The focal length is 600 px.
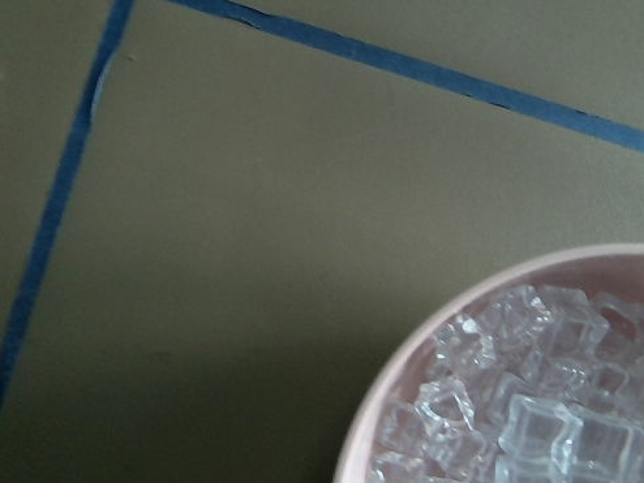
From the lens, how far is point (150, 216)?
0.303 meters

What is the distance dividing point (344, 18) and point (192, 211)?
0.122 m

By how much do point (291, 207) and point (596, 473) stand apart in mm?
179

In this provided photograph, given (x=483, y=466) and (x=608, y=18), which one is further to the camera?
(x=608, y=18)

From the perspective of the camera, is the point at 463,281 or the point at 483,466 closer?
the point at 483,466

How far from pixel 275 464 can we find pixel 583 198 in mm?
200

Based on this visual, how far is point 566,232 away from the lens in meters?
0.291

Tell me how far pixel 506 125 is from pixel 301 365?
156 millimetres

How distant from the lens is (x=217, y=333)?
29.9 centimetres

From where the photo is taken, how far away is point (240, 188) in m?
0.301

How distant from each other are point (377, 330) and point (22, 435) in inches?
7.15

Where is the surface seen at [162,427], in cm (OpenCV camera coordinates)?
(-7.8, 9.1, 29.8)

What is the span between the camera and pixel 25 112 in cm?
30.8

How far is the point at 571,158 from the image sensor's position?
292mm

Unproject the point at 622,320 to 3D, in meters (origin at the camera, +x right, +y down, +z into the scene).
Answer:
(0.126, 0.033, 0.244)

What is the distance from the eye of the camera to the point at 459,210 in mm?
295

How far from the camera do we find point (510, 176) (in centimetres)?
29.4

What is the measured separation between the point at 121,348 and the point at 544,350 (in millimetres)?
198

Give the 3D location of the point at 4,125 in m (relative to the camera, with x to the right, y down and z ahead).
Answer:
(-0.156, -0.057, 0.308)

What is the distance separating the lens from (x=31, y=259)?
1.000 ft

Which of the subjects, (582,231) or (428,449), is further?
(582,231)
